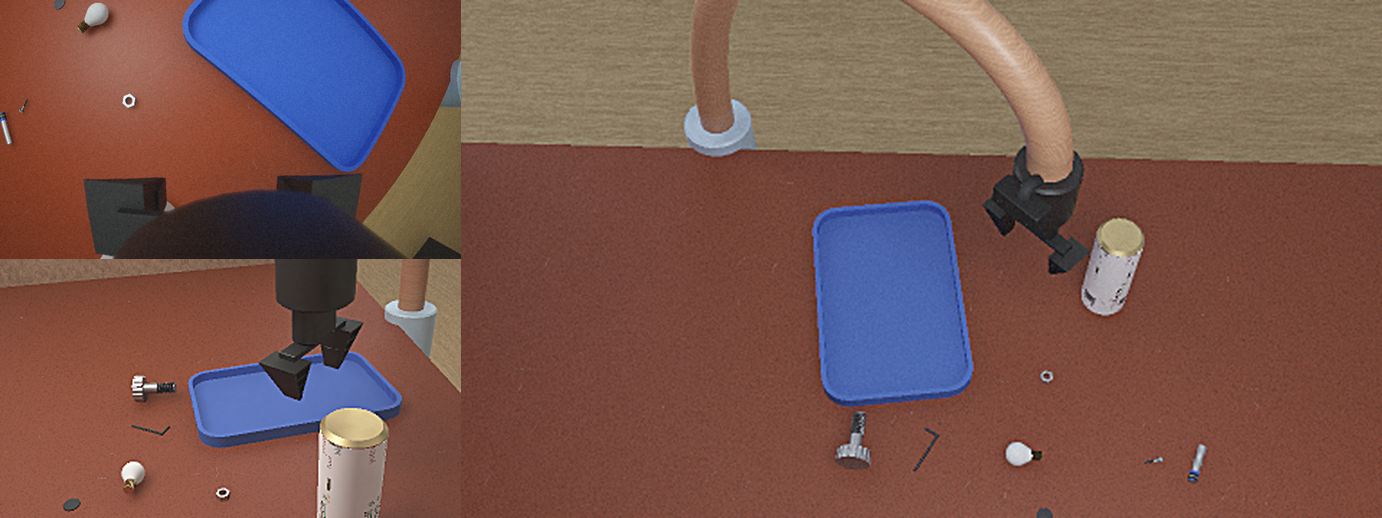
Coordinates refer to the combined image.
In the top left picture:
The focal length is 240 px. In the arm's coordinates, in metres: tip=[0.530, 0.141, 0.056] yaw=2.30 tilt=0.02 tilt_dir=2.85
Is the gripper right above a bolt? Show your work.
Bolt: at (23, 106)
Spot straight below the gripper: (212, 152)
Error right in the picture ≈ -0.238 m
Error up in the picture ≈ 0.047 m
Picture right, in the arm's axes = (cos(yaw), sin(yaw)) = (cos(2.30), sin(2.30)) = (-0.666, 0.746)
Picture up, in the arm's axes = (-sin(yaw), cos(yaw)) = (-0.746, -0.666)
Move = error right × picture right + error up × picture up = -0.238 × (-0.666, 0.746) + 0.047 × (-0.746, -0.666) = (0.123, -0.209) m
Goal = tip + move = (0.530, 0.141) + (0.123, -0.209) = (0.653, -0.068) m
Distance to move = √(0.123² + (-0.209)²) = 0.243 m
Lined up (within 0.02 m)? 0.243 ≥ 0.02, so no
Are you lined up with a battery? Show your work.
Battery: at (5, 128)
Spot straight below the gripper: (212, 152)
Error right in the picture ≈ -0.272 m
Error up in the picture ≈ 0.017 m
Picture right, in the arm's axes = (cos(yaw), sin(yaw)) = (cos(2.30), sin(2.30)) = (-0.666, 0.746)
Picture up, in the arm's axes = (-sin(yaw), cos(yaw)) = (-0.746, -0.666)
Move = error right × picture right + error up × picture up = -0.272 × (-0.666, 0.746) + 0.017 × (-0.746, -0.666) = (0.168, -0.214) m
Goal = tip + move = (0.530, 0.141) + (0.168, -0.214) = (0.698, -0.073) m
Distance to move = √(0.168² + (-0.214)²) = 0.272 m
Lined up (within 0.02 m)? 0.272 ≥ 0.02, so no
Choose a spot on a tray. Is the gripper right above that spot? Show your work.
Tray: at (298, 52)
Spot straight below the gripper: (212, 152)
Error right in the picture ≈ 0.098 m
Error up in the picture ≈ 0.110 m
Picture right, in the arm's axes = (cos(yaw), sin(yaw)) = (cos(2.30), sin(2.30)) = (-0.666, 0.746)
Picture up, in the arm's axes = (-sin(yaw), cos(yaw)) = (-0.746, -0.666)
Move = error right × picture right + error up × picture up = 0.098 × (-0.666, 0.746) + 0.110 × (-0.746, -0.666) = (-0.147, 0.000) m
Goal = tip + move = (0.530, 0.141) + (-0.147, 0.000) = (0.383, 0.141) m
Distance to move = √((-0.147)² + 0.000²) = 0.147 m
Lined up (within 0.02 m)? 0.147 ≥ 0.02, so no
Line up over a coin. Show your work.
Coin: at (59, 3)
Spot straight below the gripper: (212, 152)
Error right in the picture ≈ -0.194 m
Error up in the picture ≈ 0.179 m
Picture right, in the arm's axes = (cos(yaw), sin(yaw)) = (cos(2.30), sin(2.30)) = (-0.666, 0.746)
Picture up, in the arm's axes = (-sin(yaw), cos(yaw)) = (-0.746, -0.666)
Move = error right × picture right + error up × picture up = -0.194 × (-0.666, 0.746) + 0.179 × (-0.746, -0.666) = (-0.004, -0.264) m
Goal = tip + move = (0.530, 0.141) + (-0.004, -0.264) = (0.526, -0.123) m
Distance to move = √((-0.004)² + (-0.264)²) = 0.264 m
Already lined up (within 0.02 m)? 0.264 ≥ 0.02, so no
